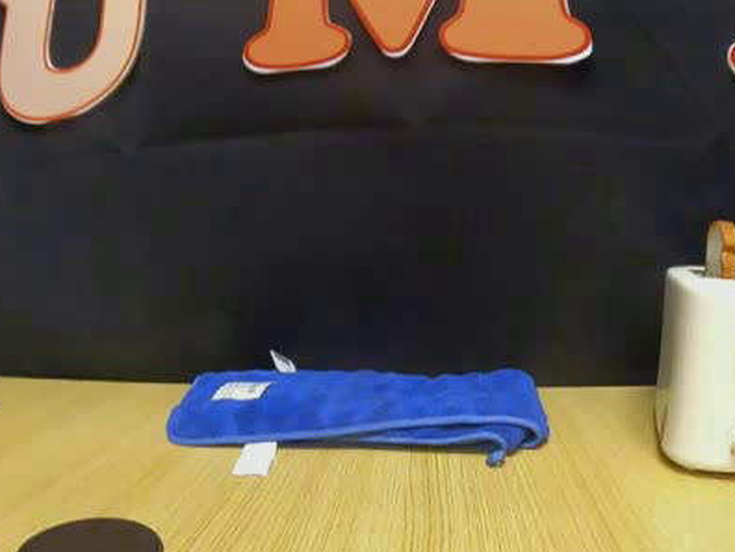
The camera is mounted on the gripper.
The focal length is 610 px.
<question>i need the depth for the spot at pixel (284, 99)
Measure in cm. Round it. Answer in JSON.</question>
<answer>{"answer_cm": 63}</answer>
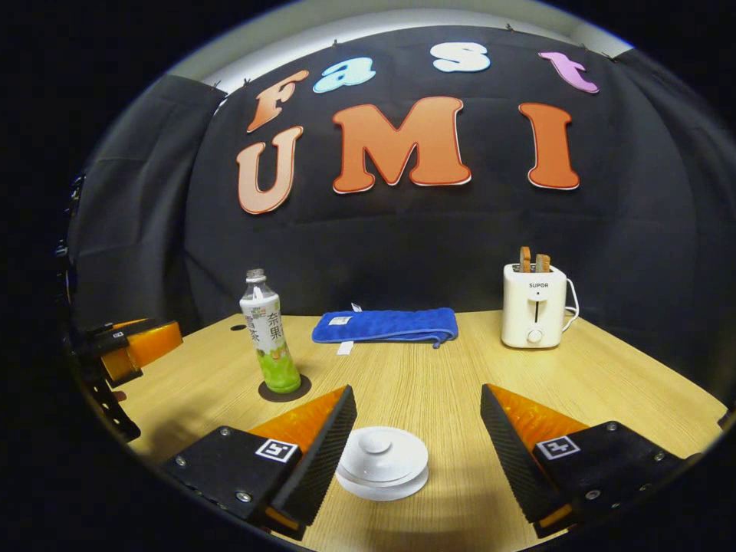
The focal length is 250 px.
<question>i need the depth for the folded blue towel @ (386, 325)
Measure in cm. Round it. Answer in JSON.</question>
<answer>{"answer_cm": 55}</answer>
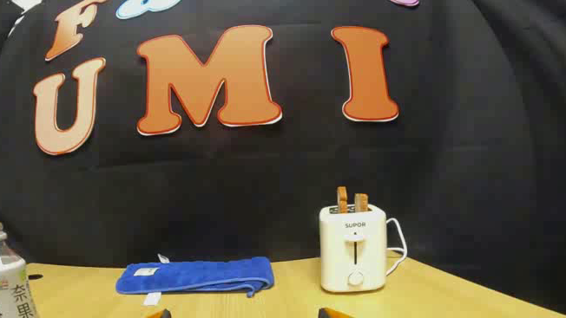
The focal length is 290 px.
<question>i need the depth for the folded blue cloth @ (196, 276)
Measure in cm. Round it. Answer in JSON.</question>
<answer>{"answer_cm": 50}</answer>
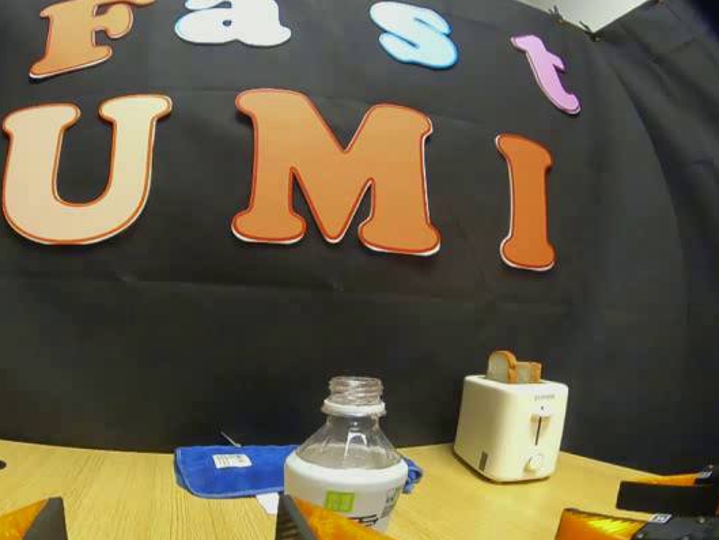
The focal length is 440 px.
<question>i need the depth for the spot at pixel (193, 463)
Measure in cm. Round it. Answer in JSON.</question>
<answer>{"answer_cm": 51}</answer>
